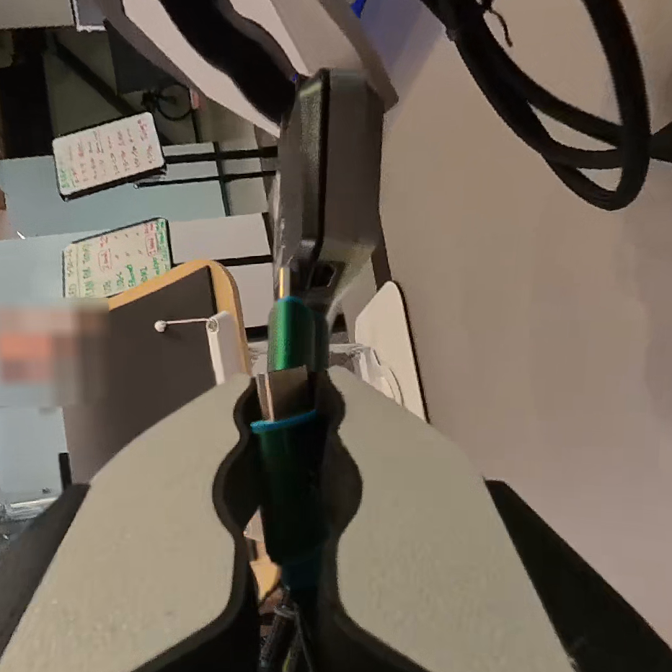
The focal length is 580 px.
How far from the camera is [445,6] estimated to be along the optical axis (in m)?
0.243

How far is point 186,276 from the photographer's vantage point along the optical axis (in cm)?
58.8

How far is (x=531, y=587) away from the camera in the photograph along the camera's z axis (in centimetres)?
7.3

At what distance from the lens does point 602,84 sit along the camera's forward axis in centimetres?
30.3

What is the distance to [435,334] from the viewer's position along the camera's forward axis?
50.4 cm

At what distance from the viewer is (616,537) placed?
307 mm
